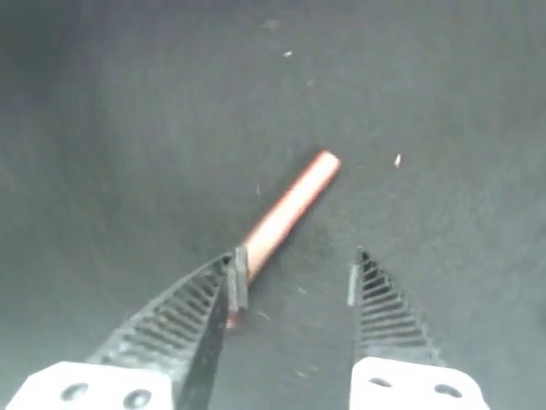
Q1. Quick one: depth of the spot at pixel [116, 355] (cm)? Number only.
A1. 8.4

